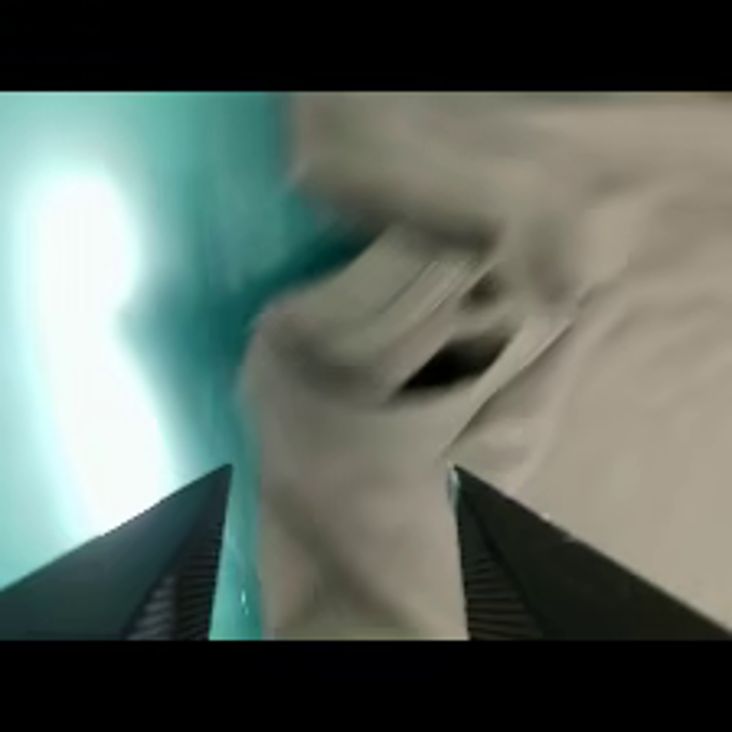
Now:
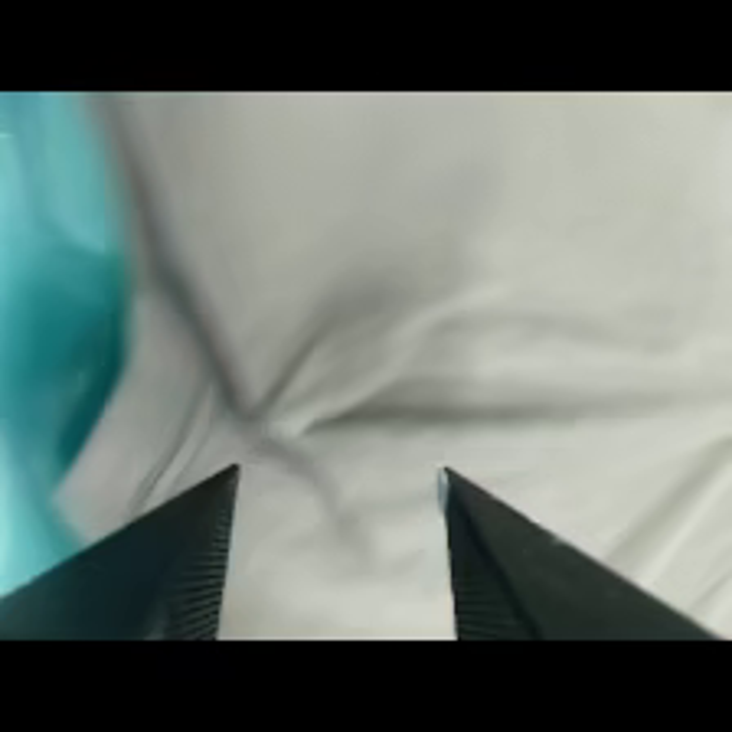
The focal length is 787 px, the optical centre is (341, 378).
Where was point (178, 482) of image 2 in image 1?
[269, 540]
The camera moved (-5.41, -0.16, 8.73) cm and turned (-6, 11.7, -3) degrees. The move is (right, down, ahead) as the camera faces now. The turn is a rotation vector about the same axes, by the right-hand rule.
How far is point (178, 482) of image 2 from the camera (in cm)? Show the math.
In image 1: (269, 540)
Lens distortion: small
Without the rotation = (269, 540) rotated by (6, -11.7, 3) degrees = (97, 452)
Disparity in x = 97 - 178 = -81 px
Pixels from centre = 97 - 341 = -244 px
Depth = (focal length * move right - pixels from centre * move ahead) / disparity = (787 * (-5.41) - (-244) * 8.73) / (-81) = (-4257.67 - (-2130.12)) / (-81) = -2127.55 / (-81) = 26.3 cm
